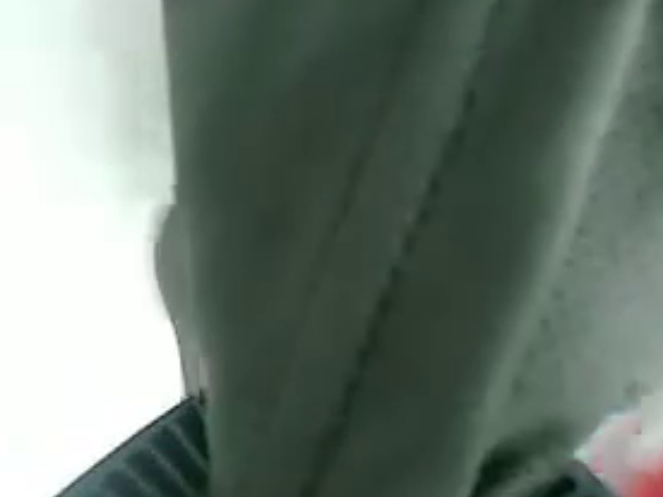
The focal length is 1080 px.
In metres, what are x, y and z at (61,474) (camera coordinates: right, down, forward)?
(-0.067, 0.056, 0.276)

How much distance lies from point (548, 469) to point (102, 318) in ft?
0.606

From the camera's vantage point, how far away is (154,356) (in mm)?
275

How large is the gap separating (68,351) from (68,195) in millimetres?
39

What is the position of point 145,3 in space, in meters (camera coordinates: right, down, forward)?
(-0.045, -0.060, 0.267)

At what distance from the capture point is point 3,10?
26.5 centimetres

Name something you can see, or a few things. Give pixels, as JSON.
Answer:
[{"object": "folded black shirt", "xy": [517, 75]}]

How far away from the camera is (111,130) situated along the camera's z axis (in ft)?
0.884

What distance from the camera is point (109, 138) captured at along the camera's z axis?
0.270m

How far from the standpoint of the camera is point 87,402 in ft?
0.901

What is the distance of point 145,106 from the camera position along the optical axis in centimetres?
26.9

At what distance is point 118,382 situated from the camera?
27.5 cm

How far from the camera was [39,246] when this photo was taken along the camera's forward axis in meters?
0.271
